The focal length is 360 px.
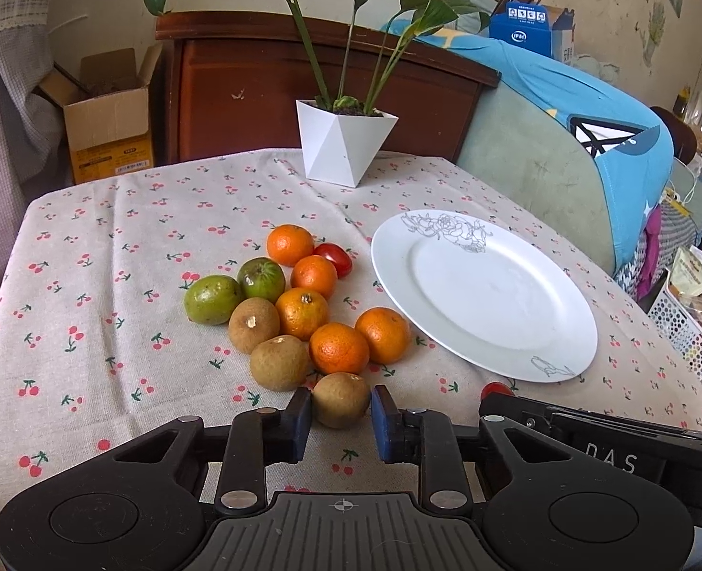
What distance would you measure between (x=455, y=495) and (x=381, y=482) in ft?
0.32

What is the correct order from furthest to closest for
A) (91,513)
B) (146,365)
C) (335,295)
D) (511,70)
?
(511,70), (335,295), (146,365), (91,513)

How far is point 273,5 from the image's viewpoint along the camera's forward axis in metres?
0.58

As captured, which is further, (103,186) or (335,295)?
(103,186)

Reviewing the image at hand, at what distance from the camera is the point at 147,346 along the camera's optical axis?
0.560 feet

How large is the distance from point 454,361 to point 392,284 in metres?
0.07

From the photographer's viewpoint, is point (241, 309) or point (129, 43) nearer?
point (241, 309)

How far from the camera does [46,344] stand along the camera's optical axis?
148mm

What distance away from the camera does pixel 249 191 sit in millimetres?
336

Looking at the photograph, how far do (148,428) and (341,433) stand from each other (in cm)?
9.3

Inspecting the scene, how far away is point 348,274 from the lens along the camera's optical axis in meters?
0.26

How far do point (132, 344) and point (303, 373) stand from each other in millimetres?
99

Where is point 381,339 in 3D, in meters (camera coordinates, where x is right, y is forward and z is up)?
(0.016, 0.190, -0.029)

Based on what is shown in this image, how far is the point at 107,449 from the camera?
0.397 ft

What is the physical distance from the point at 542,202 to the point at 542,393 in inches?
14.46

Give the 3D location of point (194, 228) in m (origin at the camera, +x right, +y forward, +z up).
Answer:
(-0.126, 0.267, 0.048)

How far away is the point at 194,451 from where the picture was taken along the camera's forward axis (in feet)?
0.25

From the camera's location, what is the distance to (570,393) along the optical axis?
0.21m

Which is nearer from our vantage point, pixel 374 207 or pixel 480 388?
pixel 480 388

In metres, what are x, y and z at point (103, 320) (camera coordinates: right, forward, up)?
(-0.146, 0.174, -0.019)

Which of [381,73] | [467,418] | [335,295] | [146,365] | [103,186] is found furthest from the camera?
[381,73]

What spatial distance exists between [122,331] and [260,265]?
0.09 metres

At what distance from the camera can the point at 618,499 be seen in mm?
47
